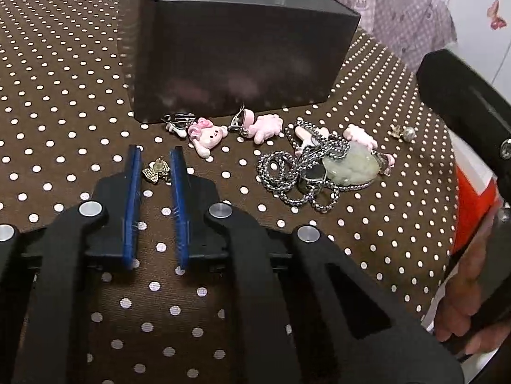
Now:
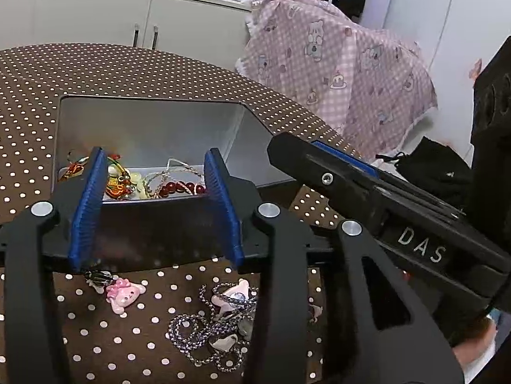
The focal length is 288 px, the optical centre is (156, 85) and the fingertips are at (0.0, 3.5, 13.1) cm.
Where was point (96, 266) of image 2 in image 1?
[174, 111]
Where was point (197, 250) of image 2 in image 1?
[268, 99]
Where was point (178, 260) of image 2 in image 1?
[254, 103]
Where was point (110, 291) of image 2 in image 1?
[194, 131]
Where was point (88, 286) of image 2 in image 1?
[168, 131]
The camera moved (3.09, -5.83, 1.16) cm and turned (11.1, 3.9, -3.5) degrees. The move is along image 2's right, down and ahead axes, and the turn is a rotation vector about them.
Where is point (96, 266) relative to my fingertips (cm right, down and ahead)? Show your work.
Match in image 1: (174, 111)
Lens distortion: too large to triangulate
Estimated depth ≈ 13.1 cm
Right of the camera ≈ -3.3 cm
Down from the camera ≈ 9.8 cm
From the fingertips = (right, down, depth) - fingertips = (-3.3, 9.8, 13.1) - (0.0, 3.5, 13.1) = (-3.3, 6.3, 0.0) cm
Would the fingertips close on that exact spot? no
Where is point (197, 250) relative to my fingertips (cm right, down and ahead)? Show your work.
Match in image 1: (268, 99)
Lens distortion: too large to triangulate
Estimated depth ≈ 14.5 cm
Right of the camera ≈ 2.3 cm
Down from the camera ≈ 9.5 cm
From the fingertips = (right, down, depth) - fingertips = (2.3, 9.5, 14.5) - (0.0, 3.5, 13.1) = (2.3, 6.0, 1.4) cm
Would the fingertips close on that exact spot? no
